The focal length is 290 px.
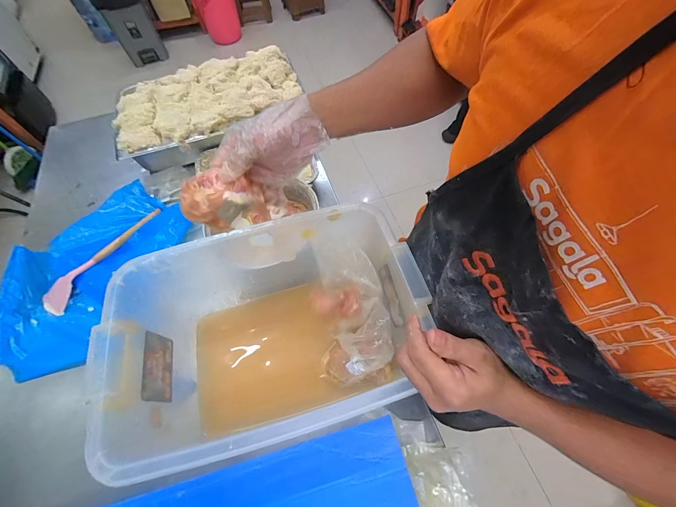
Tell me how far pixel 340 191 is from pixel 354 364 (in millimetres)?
1440

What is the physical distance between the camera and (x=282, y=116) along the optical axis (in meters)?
0.34

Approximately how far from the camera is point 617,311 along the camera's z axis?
0.580 feet

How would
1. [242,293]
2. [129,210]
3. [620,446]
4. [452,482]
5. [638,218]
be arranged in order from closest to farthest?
[638,218]
[620,446]
[452,482]
[242,293]
[129,210]

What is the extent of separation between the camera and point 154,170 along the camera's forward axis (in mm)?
792

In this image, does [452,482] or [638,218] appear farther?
[452,482]

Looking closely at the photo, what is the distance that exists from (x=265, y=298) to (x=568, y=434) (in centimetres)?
49.3

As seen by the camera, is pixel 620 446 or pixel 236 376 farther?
pixel 236 376

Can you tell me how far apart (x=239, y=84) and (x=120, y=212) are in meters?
0.47

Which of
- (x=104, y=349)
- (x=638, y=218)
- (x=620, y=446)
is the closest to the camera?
(x=638, y=218)

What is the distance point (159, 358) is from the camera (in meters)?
0.45

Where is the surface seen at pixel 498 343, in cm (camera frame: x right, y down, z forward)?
(15.3, 8.6, 27.6)

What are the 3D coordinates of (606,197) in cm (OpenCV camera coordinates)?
(15.2, -3.2, 16.3)

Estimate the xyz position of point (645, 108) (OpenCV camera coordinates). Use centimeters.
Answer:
(15.1, -7.2, 14.2)

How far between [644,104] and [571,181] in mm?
45

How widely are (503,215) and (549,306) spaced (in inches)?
2.81

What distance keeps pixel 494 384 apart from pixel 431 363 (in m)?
0.06

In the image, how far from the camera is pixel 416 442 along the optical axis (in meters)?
0.48

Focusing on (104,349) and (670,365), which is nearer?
(670,365)

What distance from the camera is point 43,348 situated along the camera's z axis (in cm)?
58.4

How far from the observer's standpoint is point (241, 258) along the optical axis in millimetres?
483

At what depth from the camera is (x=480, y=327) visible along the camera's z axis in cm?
28.6

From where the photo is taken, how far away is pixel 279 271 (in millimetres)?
548
